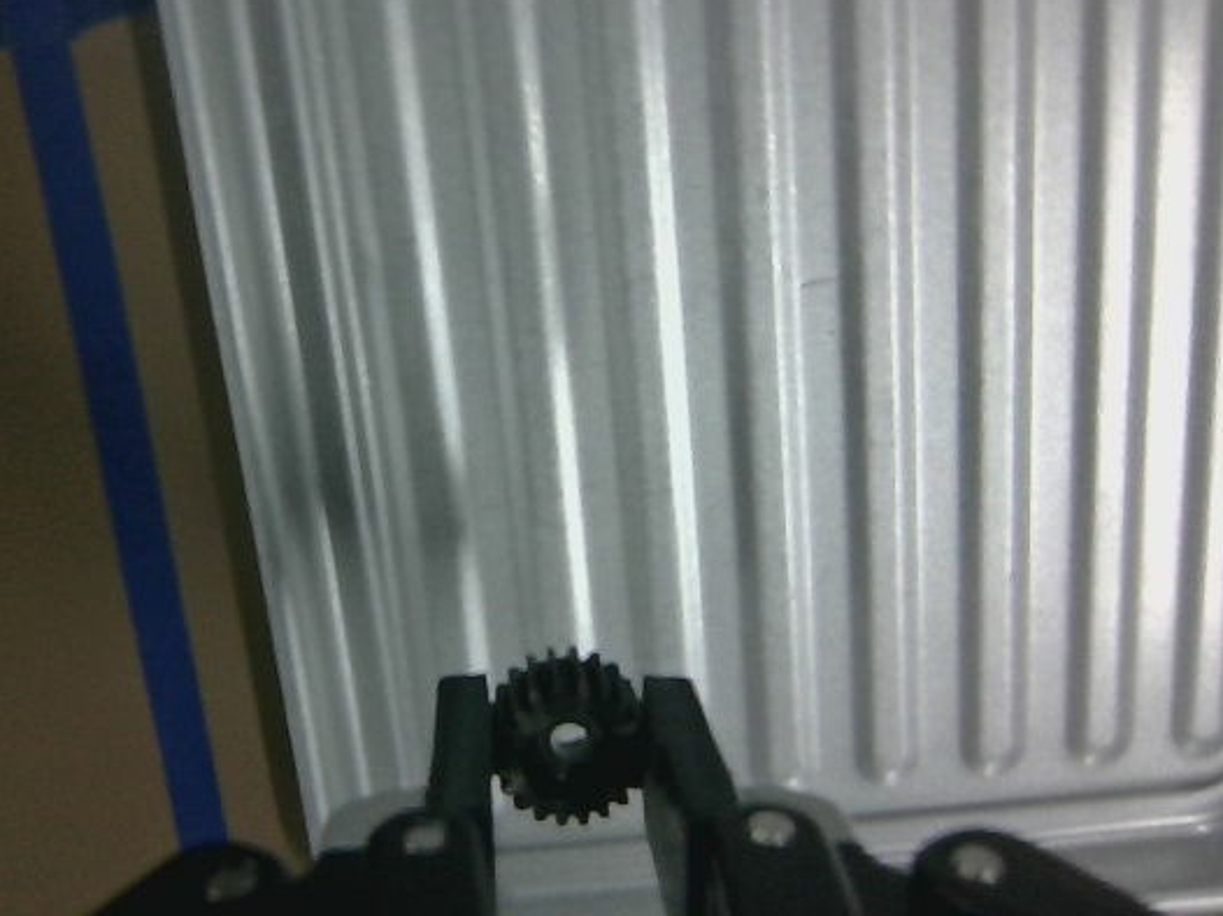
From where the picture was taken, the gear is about 5.8 inches away.
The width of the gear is 0.8 inches.
